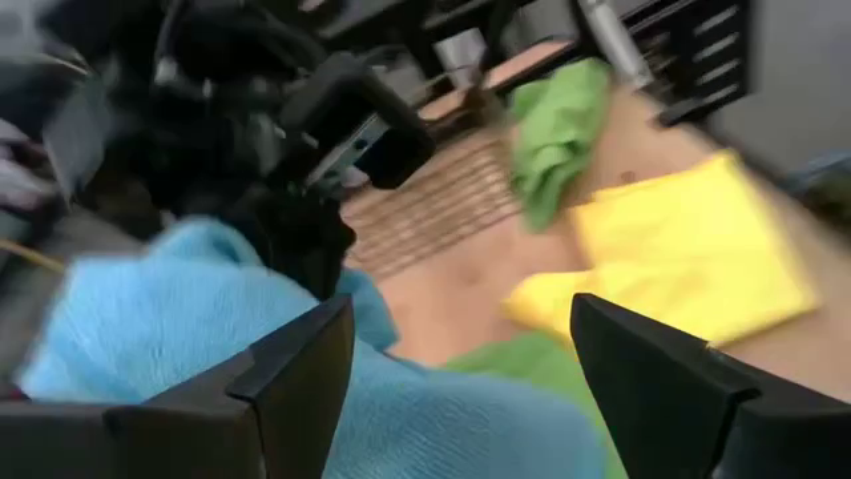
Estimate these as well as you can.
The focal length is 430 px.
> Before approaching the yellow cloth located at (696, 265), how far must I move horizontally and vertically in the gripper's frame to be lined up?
It's 0.21 m to the right and 0.08 m down in the gripper's frame.
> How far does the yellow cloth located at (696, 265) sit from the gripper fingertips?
Close to 0.33 m.
